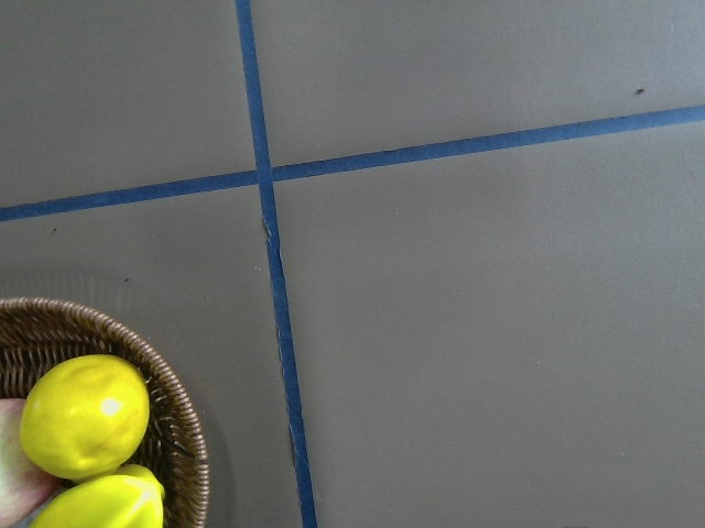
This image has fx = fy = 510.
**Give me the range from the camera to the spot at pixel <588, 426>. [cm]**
~34.8 cm

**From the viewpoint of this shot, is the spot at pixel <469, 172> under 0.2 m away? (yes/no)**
no

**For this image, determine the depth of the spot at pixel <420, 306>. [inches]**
~13.9 in

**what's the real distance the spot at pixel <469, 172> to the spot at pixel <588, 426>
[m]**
~0.192 m

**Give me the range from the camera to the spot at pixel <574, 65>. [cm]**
~34.1 cm

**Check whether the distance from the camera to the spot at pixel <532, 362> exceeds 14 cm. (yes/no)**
yes

